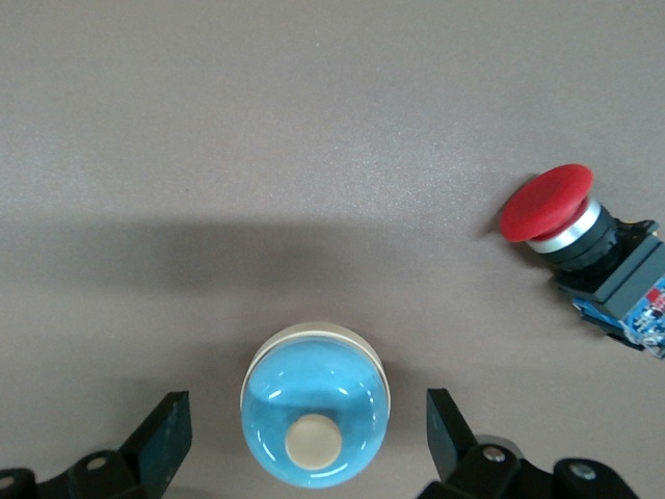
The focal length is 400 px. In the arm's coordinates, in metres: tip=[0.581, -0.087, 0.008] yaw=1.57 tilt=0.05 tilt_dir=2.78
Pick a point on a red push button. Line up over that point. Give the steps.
Red push button: pixel (550, 208)
Going straight down, the gripper lands at: (308, 397)
Gap right in the image: about 0.086 m
Gap up in the image: about 0.075 m
Image right, in the arm's axes = (cos(yaw), sin(yaw)) = (cos(1.57), sin(1.57)) = (0.001, 1.000)
Image up, in the arm's axes = (-sin(yaw), cos(yaw)) = (-1.000, 0.001)
Move = gap right * image right + gap up * image up = 0.086 * (0.001, 1.000) + 0.075 * (-1.000, 0.001) = (-0.075, 0.086) m
Target = tip + move = (0.581, -0.087) + (-0.075, 0.086) = (0.506, -0.001) m
Length of the move = sqrt((-0.075)^2 + 0.086^2) = 0.114 m
Lined up already (within 0.02 m)? 0.114 >= 0.02, so no
